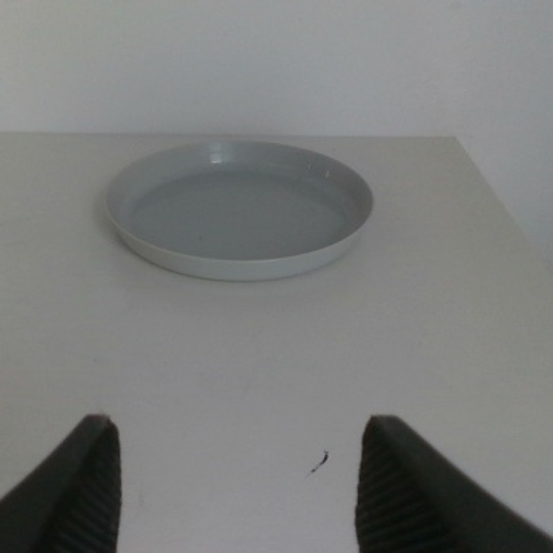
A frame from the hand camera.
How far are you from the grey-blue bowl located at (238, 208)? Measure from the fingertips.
40.2 cm
